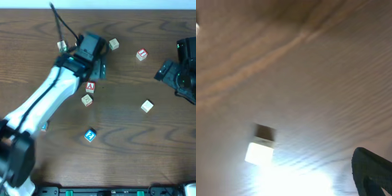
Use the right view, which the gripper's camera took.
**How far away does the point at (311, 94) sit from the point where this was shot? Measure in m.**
0.264

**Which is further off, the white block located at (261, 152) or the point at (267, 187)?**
point at (267, 187)

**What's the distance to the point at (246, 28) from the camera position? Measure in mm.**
255

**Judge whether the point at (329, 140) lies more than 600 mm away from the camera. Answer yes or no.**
no

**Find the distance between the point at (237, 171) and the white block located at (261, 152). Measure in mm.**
70

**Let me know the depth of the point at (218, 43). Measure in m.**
0.256

